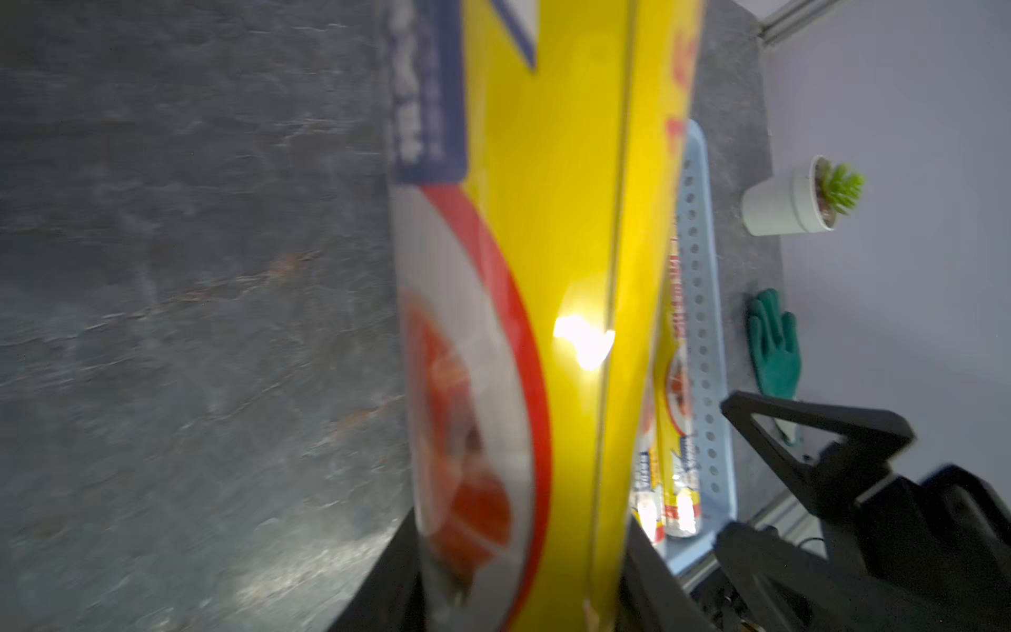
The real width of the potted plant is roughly 8.0 cm.
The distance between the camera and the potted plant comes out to 44.8 cm.
